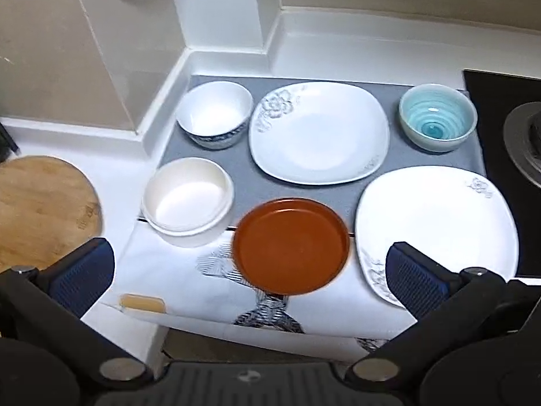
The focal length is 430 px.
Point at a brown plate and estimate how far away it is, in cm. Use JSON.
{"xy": [291, 246], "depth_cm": 55.3}
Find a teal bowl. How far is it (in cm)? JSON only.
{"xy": [437, 116], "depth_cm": 65.9}
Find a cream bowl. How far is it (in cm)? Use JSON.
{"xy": [187, 201], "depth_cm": 61.6}
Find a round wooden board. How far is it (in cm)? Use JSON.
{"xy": [23, 212], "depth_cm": 64.0}
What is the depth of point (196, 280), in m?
0.528
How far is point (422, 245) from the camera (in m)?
0.528
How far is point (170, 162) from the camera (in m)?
0.623
